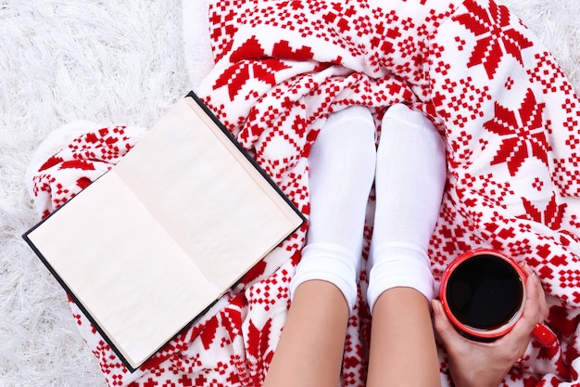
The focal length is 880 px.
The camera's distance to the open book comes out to 104cm.
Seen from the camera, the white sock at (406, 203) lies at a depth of 108cm.
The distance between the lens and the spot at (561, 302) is 104cm.
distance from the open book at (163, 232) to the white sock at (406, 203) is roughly 30cm
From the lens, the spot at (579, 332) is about 103cm away.
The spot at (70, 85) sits 115cm from the camera.
